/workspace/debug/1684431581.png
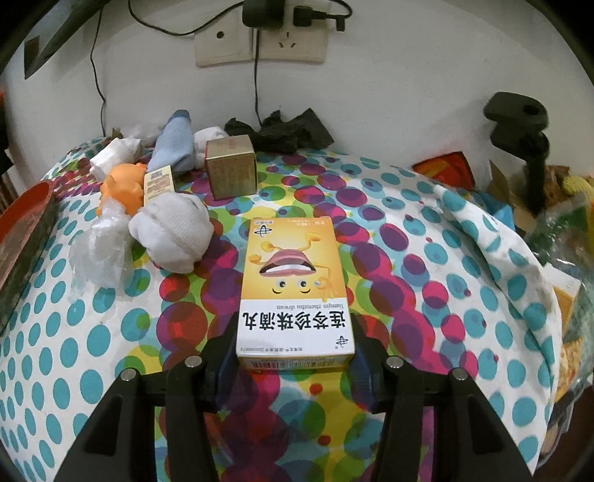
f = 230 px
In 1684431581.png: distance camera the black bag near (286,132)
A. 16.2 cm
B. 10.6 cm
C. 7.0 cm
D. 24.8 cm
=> D. 24.8 cm
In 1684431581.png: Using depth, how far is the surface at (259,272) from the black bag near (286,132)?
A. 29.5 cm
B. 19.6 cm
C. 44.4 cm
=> B. 19.6 cm
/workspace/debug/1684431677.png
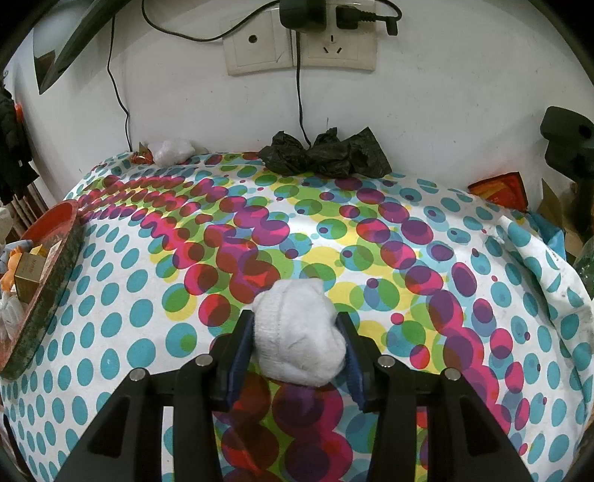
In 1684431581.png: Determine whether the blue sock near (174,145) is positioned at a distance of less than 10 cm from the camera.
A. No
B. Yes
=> A. No
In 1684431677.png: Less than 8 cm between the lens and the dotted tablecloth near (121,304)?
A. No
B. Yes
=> A. No
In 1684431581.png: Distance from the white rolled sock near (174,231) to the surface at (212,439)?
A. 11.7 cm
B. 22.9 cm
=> A. 11.7 cm
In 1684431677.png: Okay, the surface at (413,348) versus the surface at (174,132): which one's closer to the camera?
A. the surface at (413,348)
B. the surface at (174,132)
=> A. the surface at (413,348)
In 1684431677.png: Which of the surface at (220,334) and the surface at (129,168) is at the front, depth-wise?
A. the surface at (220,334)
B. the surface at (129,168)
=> A. the surface at (220,334)
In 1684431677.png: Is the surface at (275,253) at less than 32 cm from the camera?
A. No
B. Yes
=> B. Yes
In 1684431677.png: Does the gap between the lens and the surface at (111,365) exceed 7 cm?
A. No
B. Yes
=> B. Yes
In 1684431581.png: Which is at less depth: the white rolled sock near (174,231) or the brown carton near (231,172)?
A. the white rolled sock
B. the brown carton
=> A. the white rolled sock
